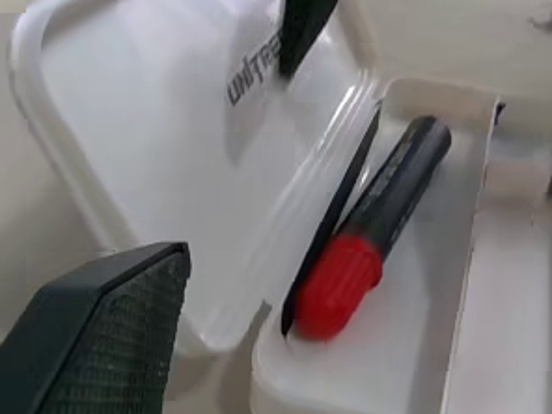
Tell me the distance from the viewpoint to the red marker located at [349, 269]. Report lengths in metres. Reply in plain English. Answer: The red marker located at [349, 269] appears at a camera distance of 0.221 metres.
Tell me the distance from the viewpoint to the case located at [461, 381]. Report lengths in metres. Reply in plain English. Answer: The case located at [461, 381] appears at a camera distance of 0.203 metres.
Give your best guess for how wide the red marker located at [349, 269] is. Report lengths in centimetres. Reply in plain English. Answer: To fit around the red marker located at [349, 269], the fingers should spread 1.8 centimetres.
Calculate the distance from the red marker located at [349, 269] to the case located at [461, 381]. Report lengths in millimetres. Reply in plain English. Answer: Measured point to point, the red marker located at [349, 269] and the case located at [461, 381] are 47 millimetres apart.
